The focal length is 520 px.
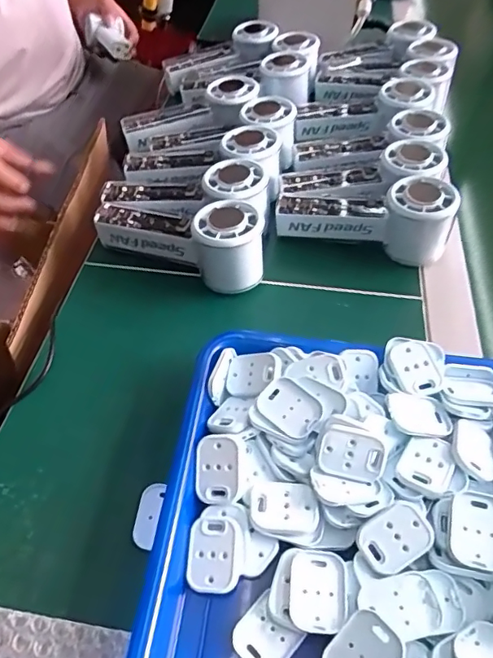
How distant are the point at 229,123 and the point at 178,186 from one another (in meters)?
0.11

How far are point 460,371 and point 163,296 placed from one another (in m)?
0.25

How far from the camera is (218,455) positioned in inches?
12.31

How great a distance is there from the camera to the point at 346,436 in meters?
0.30

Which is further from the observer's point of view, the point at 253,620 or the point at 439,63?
the point at 439,63

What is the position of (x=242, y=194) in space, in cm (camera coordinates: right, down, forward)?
(-0.4, -11.3, 43.8)

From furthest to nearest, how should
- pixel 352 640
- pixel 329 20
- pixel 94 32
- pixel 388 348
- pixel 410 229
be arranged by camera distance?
pixel 94 32, pixel 329 20, pixel 410 229, pixel 388 348, pixel 352 640

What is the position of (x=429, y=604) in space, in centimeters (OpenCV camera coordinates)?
(9.3, 14.1, 26.6)

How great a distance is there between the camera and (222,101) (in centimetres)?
54.7

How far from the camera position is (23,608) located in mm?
282

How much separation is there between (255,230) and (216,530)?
222 mm

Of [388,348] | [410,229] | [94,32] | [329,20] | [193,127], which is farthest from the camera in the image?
[94,32]

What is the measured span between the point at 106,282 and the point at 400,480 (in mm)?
297

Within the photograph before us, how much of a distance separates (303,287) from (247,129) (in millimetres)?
178

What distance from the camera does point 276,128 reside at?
509mm

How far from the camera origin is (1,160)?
0.53m

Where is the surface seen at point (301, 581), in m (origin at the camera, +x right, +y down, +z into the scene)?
(0.030, 0.137, 0.282)

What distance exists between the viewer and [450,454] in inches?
12.21

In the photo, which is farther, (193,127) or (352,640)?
(193,127)

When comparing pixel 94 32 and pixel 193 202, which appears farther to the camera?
pixel 94 32

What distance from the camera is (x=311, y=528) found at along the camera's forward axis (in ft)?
0.97

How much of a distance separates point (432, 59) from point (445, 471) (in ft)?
1.57

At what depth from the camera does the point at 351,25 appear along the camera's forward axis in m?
0.71
